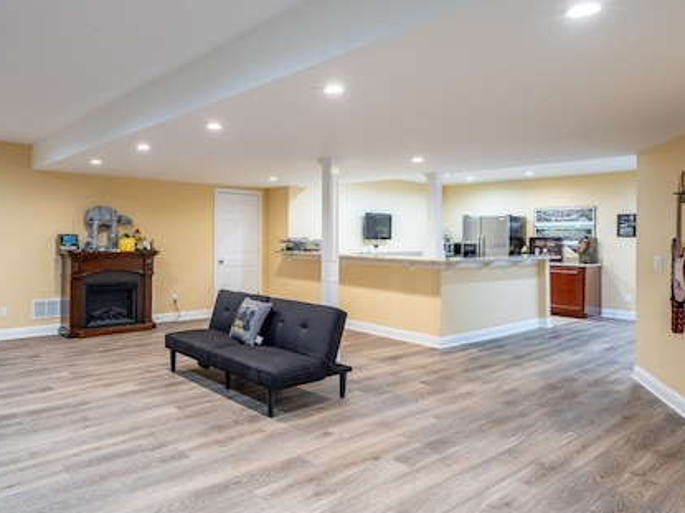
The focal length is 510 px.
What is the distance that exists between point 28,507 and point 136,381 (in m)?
2.12

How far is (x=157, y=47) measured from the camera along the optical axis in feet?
9.77

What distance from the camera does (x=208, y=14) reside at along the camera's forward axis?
2552 mm

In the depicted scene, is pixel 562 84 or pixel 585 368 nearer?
pixel 562 84

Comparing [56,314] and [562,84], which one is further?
[56,314]

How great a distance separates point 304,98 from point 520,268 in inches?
214

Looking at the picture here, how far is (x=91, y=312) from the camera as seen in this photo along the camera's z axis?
651cm

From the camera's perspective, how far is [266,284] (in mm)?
9012

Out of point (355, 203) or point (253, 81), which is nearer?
point (253, 81)

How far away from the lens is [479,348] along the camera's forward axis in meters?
6.53

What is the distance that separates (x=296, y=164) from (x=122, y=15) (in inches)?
141

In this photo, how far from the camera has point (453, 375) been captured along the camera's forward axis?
17.3 feet

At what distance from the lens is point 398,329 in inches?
272

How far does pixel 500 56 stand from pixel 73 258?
5.66 metres

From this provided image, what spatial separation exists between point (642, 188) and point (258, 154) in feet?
12.2

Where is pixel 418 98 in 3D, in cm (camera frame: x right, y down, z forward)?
(45, -98, 322)

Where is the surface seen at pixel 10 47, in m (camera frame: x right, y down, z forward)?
(-2.06, -1.30, 2.86)

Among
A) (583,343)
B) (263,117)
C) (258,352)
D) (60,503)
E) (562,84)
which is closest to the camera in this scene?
(60,503)

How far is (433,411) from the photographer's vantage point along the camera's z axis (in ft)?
13.8

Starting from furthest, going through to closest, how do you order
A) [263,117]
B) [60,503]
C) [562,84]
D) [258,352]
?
[258,352] > [263,117] > [562,84] > [60,503]

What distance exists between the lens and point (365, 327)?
7.30 meters

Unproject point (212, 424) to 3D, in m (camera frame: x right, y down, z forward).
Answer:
(-0.95, 1.20, 3.64)

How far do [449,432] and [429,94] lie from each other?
90.6 inches
